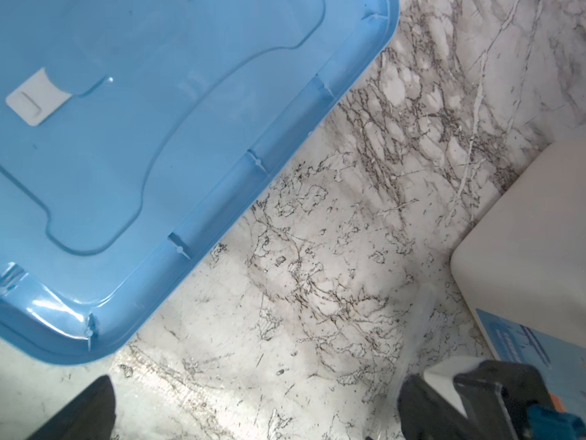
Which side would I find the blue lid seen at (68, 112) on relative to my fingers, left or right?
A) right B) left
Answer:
B
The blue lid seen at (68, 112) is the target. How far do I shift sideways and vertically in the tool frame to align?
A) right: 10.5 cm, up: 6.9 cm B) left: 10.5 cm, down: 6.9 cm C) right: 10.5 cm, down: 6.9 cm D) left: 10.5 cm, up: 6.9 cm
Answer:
D
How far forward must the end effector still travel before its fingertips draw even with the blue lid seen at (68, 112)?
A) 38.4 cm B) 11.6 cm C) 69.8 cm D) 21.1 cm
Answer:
B
